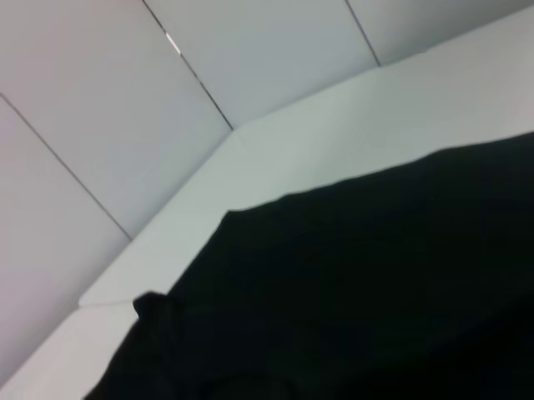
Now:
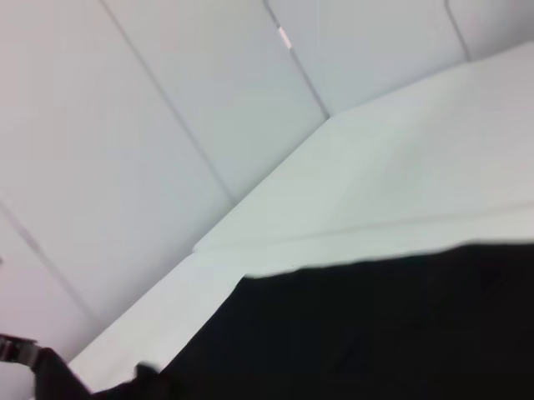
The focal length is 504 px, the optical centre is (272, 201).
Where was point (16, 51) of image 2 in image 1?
out of view
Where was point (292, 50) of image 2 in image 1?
[184, 57]
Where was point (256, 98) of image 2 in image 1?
[147, 115]
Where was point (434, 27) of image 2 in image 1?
[339, 29]
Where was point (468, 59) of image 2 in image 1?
[378, 64]
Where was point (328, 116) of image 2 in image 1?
[232, 129]
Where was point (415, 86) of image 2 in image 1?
[324, 95]
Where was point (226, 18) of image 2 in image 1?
[101, 23]
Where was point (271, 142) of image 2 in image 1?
[169, 164]
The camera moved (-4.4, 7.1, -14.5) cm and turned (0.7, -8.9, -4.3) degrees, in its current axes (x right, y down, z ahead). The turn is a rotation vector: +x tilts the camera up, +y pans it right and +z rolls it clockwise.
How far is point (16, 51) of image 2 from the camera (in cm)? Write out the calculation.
In image 1: out of view, so can't triangulate
Depth by eye: about 92.5 cm
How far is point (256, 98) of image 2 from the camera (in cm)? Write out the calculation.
In image 1: (147, 115)
Lens distortion: small
Without the rotation = (147, 115) rotated by (-0.7, 8.9, 4.3) degrees = (234, 117)
Shift in x = 234 - 256 = -22 px
Pixels from centre = 234 - 272 = -38 px
Depth = (focal length * move right - pixels from centre * move ahead) / shift = (504 * (-4.4) - (-38) * (-14.5)) / (-22) = (-2217.6 - 551) / (-22) = -2768.6 / (-22) = 125.8 cm
